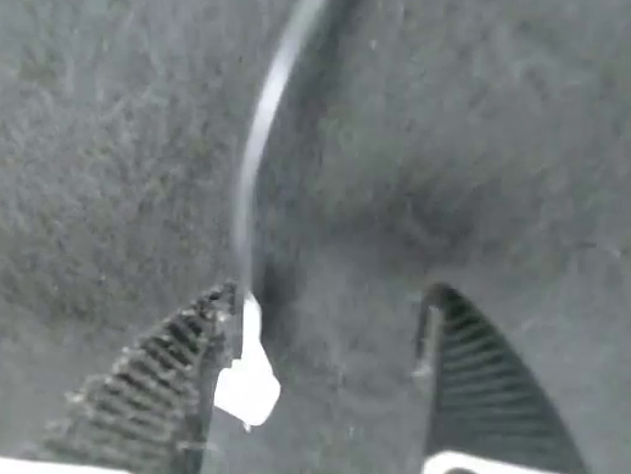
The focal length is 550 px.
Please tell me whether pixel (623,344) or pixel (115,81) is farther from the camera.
pixel (623,344)

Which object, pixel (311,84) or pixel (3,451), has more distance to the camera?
pixel (3,451)

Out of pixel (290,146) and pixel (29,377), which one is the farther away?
pixel (29,377)

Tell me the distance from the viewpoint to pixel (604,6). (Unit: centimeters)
11.4 cm

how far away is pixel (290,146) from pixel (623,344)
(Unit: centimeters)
10.9 cm

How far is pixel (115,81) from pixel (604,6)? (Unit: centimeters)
10.4 cm

